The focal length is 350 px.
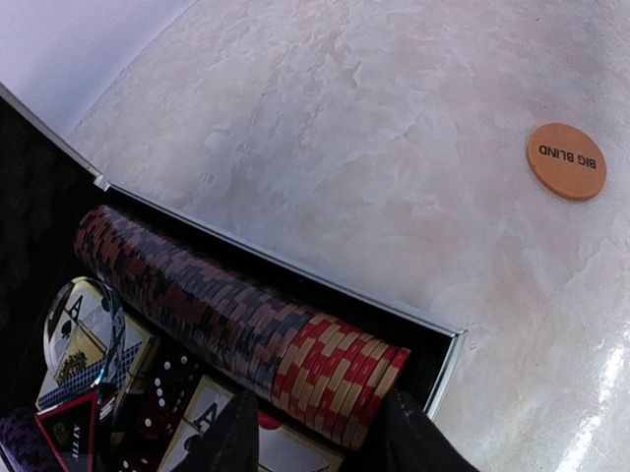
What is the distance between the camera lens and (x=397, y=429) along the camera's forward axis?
3.14 inches

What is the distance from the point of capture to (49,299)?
15.5cm

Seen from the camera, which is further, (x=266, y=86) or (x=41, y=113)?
(x=41, y=113)

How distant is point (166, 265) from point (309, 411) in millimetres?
79

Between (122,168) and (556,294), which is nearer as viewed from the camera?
(556,294)

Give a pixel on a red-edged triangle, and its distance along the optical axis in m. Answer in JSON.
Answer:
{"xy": [69, 433], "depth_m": 0.120}

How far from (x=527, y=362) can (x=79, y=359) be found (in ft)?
0.69

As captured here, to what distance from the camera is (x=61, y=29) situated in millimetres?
244

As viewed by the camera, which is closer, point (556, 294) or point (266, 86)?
point (556, 294)

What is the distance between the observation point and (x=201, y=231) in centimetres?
14.9

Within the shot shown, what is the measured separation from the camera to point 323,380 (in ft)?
0.33

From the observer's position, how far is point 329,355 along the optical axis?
0.10 meters

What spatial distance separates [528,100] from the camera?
6.72 inches

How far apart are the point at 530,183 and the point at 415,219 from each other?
64 millimetres

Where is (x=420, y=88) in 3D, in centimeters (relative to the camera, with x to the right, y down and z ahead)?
(6.4, -9.0, 19.3)

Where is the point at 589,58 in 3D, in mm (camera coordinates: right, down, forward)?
(197, -128, 172)

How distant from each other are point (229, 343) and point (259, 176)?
0.356 ft

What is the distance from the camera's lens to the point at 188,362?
138 millimetres
